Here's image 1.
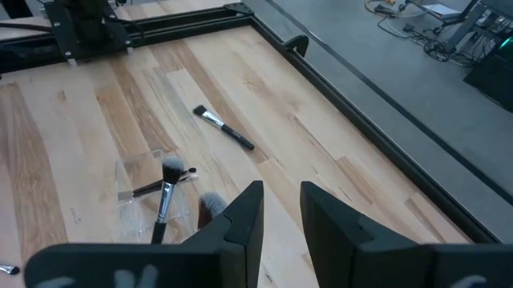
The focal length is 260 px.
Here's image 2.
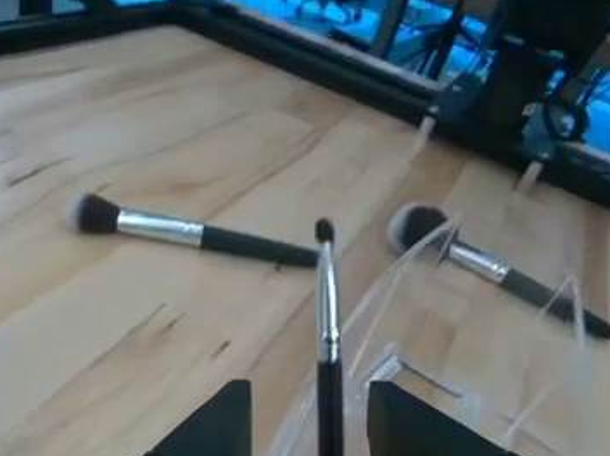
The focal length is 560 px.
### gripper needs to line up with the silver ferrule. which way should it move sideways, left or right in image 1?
left

